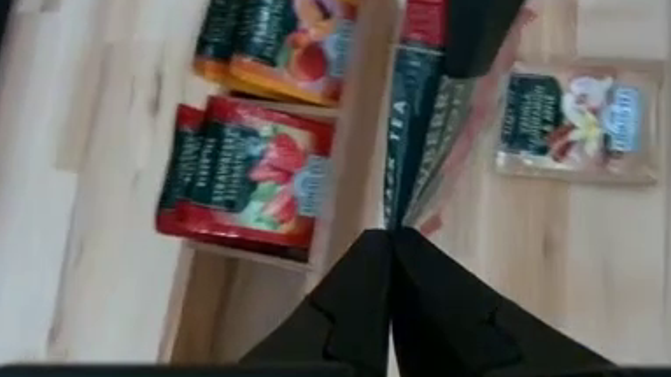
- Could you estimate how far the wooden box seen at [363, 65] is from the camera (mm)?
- About 288 millimetres.
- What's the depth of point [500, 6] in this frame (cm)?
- About 8.7 centimetres.
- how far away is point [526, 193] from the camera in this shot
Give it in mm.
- About 294 millimetres.
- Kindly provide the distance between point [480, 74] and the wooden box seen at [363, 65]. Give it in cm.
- About 19.9 centimetres.
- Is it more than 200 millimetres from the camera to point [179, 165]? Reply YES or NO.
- YES.
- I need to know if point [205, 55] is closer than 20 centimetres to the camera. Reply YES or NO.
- NO.
